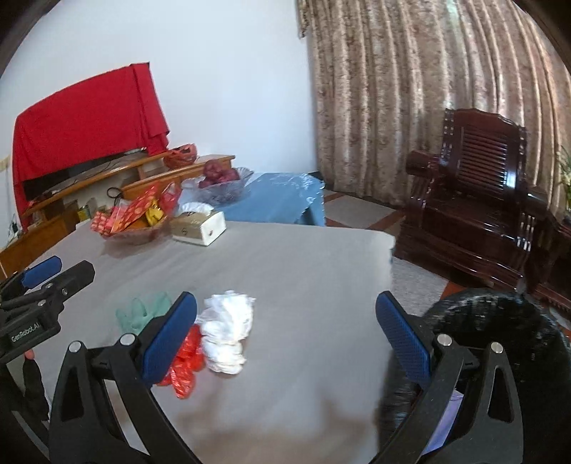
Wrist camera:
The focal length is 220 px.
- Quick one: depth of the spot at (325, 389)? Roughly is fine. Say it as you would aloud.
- eighteen centimetres
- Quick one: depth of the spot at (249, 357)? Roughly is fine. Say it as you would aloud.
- twenty-three centimetres
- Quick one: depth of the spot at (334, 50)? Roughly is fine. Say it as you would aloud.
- one hundred sixty-three centimetres
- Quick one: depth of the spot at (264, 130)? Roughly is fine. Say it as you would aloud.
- one hundred ninety-nine centimetres
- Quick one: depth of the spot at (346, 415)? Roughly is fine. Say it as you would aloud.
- fifteen centimetres
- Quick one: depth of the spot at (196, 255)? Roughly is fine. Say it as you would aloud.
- forty-four centimetres
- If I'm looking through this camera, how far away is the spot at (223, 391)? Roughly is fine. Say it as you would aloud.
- eighteen centimetres
